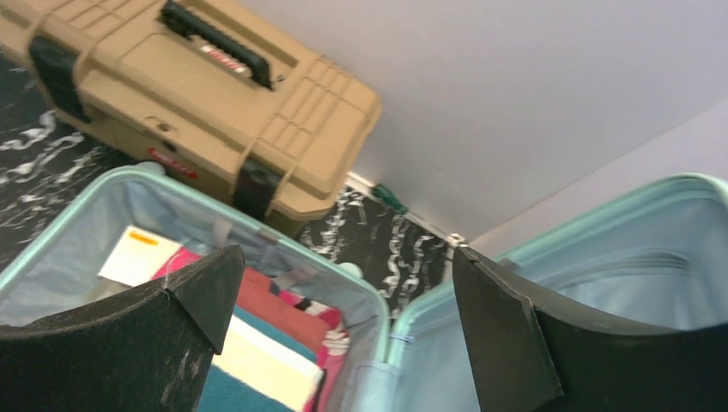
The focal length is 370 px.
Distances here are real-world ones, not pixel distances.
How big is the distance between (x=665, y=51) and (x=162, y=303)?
22.48 inches

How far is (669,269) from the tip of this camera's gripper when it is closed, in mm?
255

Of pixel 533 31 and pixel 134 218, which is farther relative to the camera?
pixel 134 218

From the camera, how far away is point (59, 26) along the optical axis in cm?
40.4

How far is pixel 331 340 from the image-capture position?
1.827ft

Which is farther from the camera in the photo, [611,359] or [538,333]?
[538,333]

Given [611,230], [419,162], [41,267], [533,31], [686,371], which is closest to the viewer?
[686,371]

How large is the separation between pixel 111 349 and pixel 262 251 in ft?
1.55

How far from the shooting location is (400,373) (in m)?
0.49

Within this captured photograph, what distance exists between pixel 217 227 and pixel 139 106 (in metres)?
0.17

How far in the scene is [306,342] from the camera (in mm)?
479

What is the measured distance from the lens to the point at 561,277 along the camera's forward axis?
0.35 meters

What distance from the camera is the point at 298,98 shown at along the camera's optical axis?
496mm

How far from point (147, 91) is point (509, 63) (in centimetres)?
45.9

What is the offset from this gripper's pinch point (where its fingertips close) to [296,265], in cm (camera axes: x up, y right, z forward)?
(-6.2, -9.0, 38.5)

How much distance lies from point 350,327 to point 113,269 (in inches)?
13.37

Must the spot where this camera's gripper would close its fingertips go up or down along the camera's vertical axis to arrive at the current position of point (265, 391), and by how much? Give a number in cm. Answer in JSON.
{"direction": "down", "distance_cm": 17.9}

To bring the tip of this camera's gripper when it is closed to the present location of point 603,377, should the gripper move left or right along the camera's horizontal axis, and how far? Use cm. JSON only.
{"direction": "right", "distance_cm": 4.5}

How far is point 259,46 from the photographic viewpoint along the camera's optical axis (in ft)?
1.71

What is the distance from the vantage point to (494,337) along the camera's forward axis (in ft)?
0.34

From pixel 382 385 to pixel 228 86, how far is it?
1.388 feet

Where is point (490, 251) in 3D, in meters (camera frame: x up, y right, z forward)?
(-0.080, 0.244, 0.722)

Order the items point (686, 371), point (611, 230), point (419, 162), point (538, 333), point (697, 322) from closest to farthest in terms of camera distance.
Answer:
point (686, 371)
point (538, 333)
point (697, 322)
point (611, 230)
point (419, 162)

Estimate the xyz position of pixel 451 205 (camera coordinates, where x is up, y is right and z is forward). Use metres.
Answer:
(0.009, 0.172, 0.744)

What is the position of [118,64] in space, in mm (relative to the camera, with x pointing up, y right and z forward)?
(164, -278, 417)

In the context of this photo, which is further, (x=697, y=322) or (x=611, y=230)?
(x=611, y=230)

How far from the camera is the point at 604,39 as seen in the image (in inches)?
17.55
